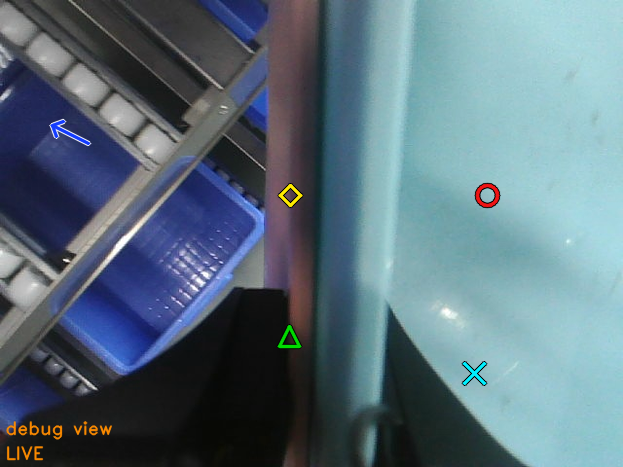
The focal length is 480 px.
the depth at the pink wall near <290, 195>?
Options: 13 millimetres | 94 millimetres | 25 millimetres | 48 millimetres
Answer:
94 millimetres
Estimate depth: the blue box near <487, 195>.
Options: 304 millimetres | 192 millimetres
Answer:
192 millimetres
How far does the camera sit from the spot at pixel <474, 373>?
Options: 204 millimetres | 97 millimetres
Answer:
204 millimetres
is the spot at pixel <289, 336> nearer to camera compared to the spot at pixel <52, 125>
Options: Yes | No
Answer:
Yes
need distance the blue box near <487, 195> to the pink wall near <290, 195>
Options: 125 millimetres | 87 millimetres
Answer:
125 millimetres
